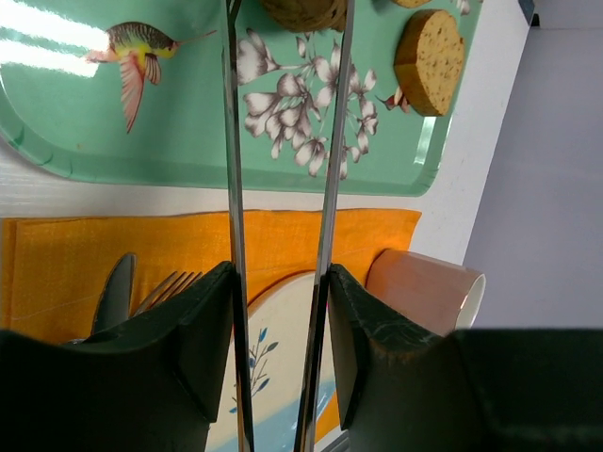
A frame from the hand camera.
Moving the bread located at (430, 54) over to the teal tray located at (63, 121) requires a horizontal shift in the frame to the left.
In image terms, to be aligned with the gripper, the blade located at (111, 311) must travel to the right.
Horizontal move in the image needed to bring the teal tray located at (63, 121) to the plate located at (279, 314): right.
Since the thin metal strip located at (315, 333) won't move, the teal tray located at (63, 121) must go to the right in the image to meet it.
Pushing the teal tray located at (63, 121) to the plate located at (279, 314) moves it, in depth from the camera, farther
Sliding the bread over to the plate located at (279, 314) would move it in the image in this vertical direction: down.
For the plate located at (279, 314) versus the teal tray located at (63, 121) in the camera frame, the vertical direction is down.
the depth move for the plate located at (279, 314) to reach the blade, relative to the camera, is closer
